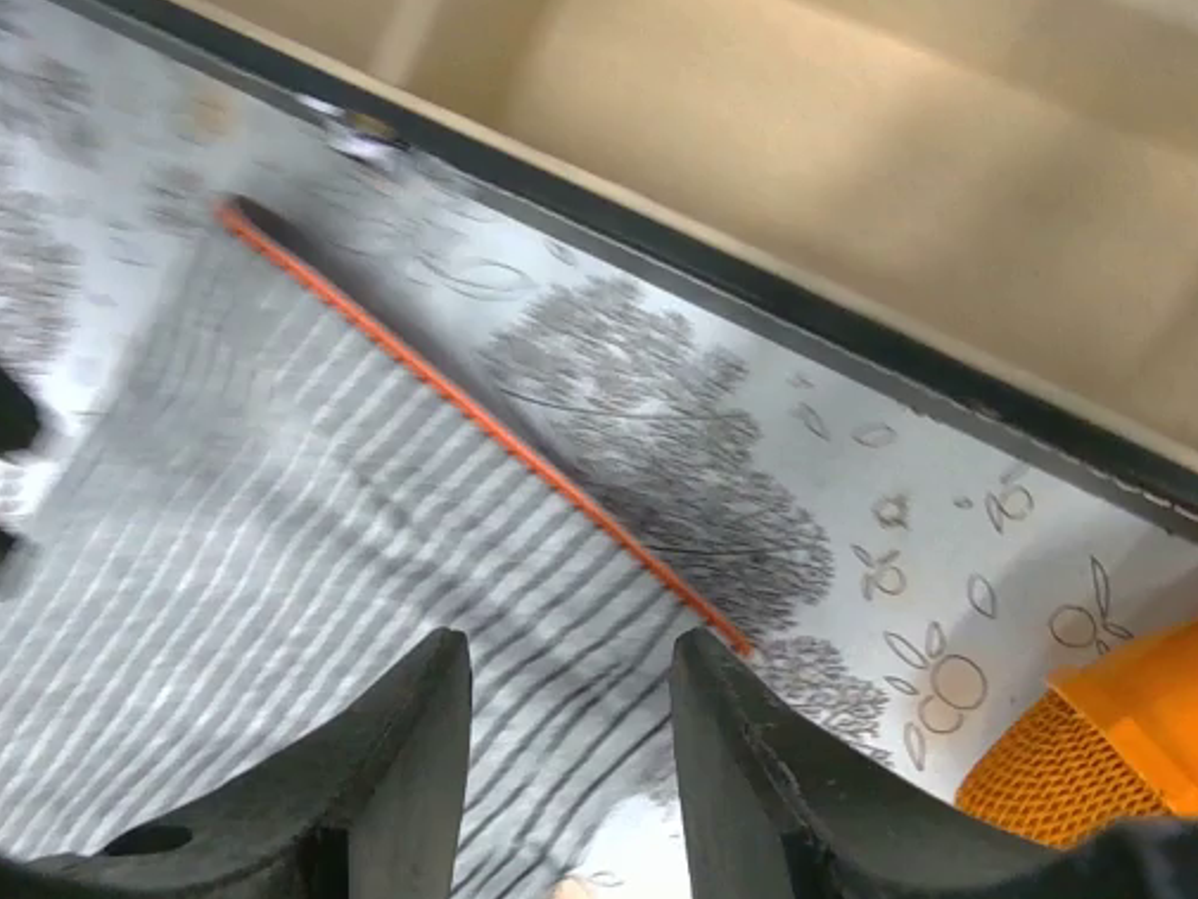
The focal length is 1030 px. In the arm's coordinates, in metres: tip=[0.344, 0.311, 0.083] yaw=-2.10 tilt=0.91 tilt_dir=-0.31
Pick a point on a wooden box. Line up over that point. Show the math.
Wooden box: at (1113, 186)
Going straight down, the gripper lands at: (670, 608)
Offset right in the image ≈ 0.087 m
Offset up in the image ≈ 0.082 m
Image right, in the arm's axes = (cos(yaw), sin(yaw)) = (cos(-2.10), sin(-2.10)) = (-0.505, -0.863)
Image up, in the arm's axes = (-sin(yaw), cos(yaw)) = (0.863, -0.505)
Move = offset right × image right + offset up × image up = 0.087 × (-0.505, -0.863) + 0.082 × (0.863, -0.505) = (0.027, -0.116) m
Target = tip + move = (0.344, 0.311) + (0.027, -0.116) = (0.371, 0.195) m
Distance to move = √(0.027² + (-0.116)²) = 0.119 m
Lined up before the move (within 0.02 m)? 0.119 ≥ 0.02, so no
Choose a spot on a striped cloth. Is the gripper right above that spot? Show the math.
Striped cloth: at (288, 518)
Going straight down, the gripper lands at: (670, 608)
Offset right in the image ≈ -0.093 m
Offset up in the image ≈ 0.021 m
Image right, in the arm's axes = (cos(yaw), sin(yaw)) = (cos(-2.10), sin(-2.10)) = (-0.505, -0.863)
Image up, in the arm's axes = (-sin(yaw), cos(yaw)) = (0.863, -0.505)
Move = offset right × image right + offset up × image up = -0.093 × (-0.505, -0.863) + 0.021 × (0.863, -0.505) = (0.065, 0.070) m
Target = tip + move = (0.344, 0.311) + (0.065, 0.070) = (0.409, 0.381) m
Distance to move = √(0.065² + 0.070²) = 0.096 m
Lined up (within 0.02 m)? 0.096 ≥ 0.02, so no
